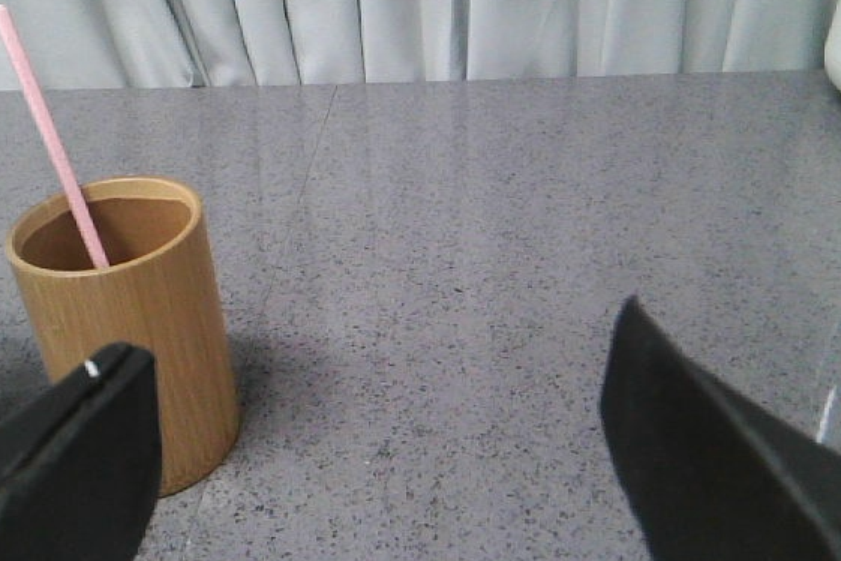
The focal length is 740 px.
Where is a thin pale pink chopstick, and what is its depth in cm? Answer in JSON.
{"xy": [0, 14], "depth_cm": 33.8}
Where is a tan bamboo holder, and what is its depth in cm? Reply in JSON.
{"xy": [153, 302], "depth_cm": 30.2}
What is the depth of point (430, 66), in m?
0.791
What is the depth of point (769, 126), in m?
0.644
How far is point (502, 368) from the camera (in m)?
0.410
